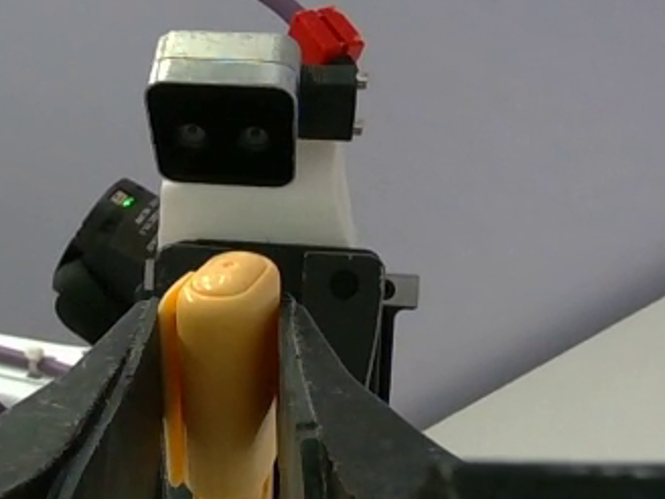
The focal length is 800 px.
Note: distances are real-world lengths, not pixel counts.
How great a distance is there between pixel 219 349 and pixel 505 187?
681 mm

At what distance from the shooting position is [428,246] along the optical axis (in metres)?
0.793

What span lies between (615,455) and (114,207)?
0.533 metres

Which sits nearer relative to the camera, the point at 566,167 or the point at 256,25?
the point at 256,25

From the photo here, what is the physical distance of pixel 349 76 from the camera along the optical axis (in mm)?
228

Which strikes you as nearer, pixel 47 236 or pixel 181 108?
pixel 181 108

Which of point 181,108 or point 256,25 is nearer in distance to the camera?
point 181,108

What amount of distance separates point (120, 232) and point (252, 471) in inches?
6.96

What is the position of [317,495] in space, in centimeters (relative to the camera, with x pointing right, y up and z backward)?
(-0.2, -2.4, -7.9)

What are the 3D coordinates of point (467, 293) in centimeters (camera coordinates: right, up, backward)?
(13.2, -4.3, -81.7)

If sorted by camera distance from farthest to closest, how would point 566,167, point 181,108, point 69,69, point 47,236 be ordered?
point 566,167, point 47,236, point 69,69, point 181,108

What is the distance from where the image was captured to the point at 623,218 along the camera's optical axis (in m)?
0.811

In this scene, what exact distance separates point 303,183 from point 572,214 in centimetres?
61.1

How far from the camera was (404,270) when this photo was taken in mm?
799

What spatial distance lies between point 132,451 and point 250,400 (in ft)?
0.087

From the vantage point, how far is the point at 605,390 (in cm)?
75.5

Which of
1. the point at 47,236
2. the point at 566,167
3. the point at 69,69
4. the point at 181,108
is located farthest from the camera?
the point at 566,167

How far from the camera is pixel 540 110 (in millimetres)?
759

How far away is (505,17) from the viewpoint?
0.723 meters

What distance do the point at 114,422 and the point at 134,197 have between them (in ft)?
0.727

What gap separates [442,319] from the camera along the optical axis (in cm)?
82.4

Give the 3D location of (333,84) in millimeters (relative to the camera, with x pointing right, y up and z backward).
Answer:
(0, 47, -225)

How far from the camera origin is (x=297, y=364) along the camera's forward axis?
0.113 m
